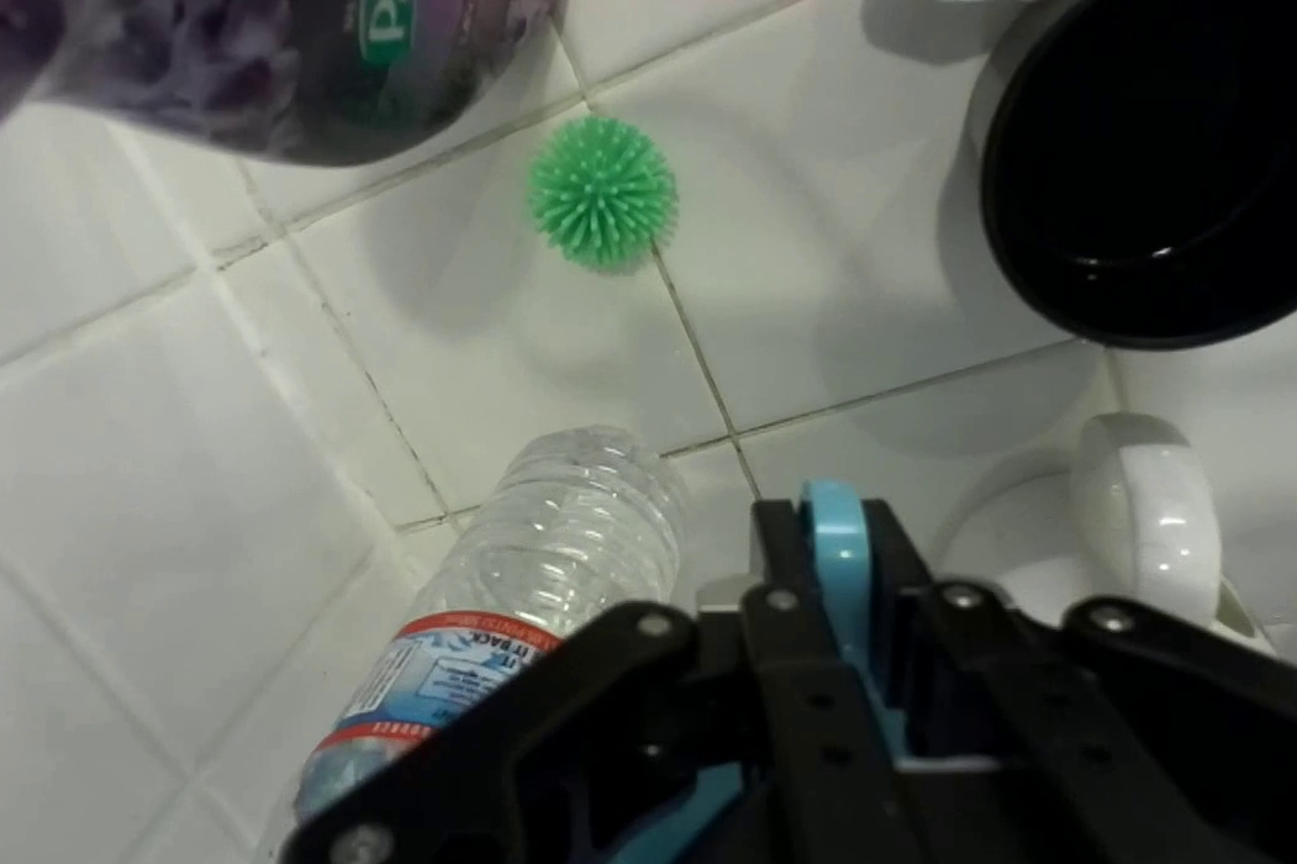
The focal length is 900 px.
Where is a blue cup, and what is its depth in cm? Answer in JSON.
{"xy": [838, 557], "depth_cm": 14.9}
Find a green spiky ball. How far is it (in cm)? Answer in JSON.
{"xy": [602, 190], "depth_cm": 23.1}
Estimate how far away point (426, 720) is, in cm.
18.2
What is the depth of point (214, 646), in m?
0.264
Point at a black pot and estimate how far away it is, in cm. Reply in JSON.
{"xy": [1189, 174], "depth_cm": 21.7}
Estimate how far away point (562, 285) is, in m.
0.278
